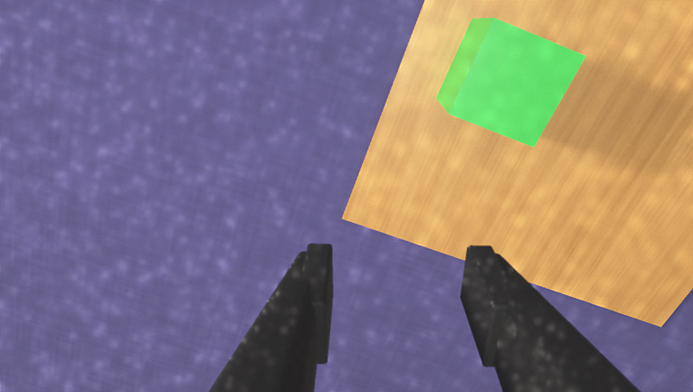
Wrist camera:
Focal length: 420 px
(1) Now determine: the spot at pixel 98,350 or the block at 508,79, which is farther from the camera?
Solution: the spot at pixel 98,350
(2) i need the depth for the spot at pixel 260,292
Solution: approx. 263mm
(3) distance camera the spot at pixel 114,54
Solution: approx. 213mm
(4) Judging from the image, how far is the spot at pixel 114,54 from the block at 508,79?
Solution: approx. 189mm
(5) How far away from the viewer does the spot at pixel 572,176 sit?
Solution: approx. 221mm
(6) distance camera the spot at pixel 684,58
Solution: approx. 196mm
(7) what is distance between the spot at pixel 684,58 and the spot at pixel 98,350
Solution: approx. 382mm
(8) How far off is the spot at pixel 572,176 from the spot at pixel 260,292?
Solution: approx. 191mm
